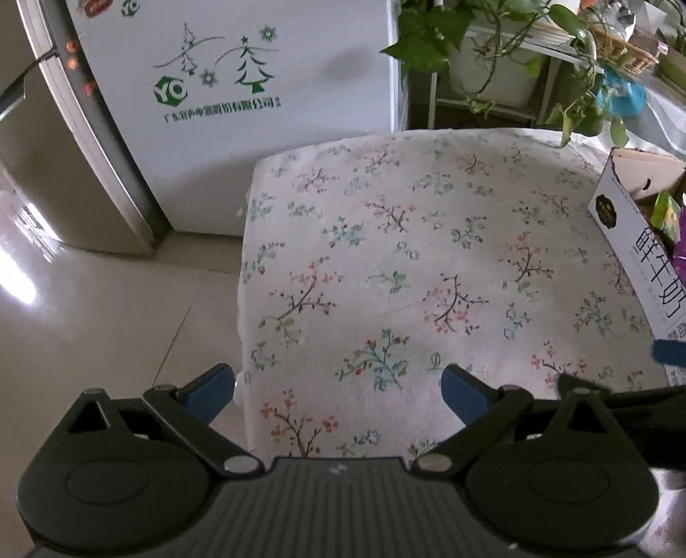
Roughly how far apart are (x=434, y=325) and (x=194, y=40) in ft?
1.500

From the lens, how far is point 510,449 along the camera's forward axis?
58 millimetres

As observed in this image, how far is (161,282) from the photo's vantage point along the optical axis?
660mm

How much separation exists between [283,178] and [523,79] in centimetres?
54.0

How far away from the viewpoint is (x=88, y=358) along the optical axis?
1.853 ft

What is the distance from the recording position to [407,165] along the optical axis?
0.368m

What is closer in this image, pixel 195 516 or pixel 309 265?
pixel 195 516

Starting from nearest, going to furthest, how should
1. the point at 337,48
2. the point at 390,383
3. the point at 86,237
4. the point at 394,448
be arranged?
the point at 394,448
the point at 390,383
the point at 337,48
the point at 86,237

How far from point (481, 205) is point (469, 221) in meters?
0.031

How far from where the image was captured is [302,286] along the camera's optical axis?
0.267m

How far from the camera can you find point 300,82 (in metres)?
0.371

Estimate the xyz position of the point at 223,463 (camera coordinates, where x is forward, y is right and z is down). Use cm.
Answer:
(5.8, -2.5, 3.8)

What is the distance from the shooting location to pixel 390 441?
0.189 meters

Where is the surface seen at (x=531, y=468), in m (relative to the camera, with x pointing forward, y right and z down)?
(0.050, 0.039, 0.038)

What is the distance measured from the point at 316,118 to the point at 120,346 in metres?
0.592

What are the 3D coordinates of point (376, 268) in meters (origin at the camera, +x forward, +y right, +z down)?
(0.272, 0.028, -0.009)

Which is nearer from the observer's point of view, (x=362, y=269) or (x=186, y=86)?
(x=362, y=269)

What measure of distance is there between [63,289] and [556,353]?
3.575 feet

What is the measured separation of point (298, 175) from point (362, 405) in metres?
0.273

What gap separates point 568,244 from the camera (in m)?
0.272

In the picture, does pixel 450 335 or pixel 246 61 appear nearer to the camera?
pixel 450 335

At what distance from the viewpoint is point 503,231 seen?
0.944ft

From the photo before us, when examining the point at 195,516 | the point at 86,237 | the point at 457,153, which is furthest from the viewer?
the point at 86,237
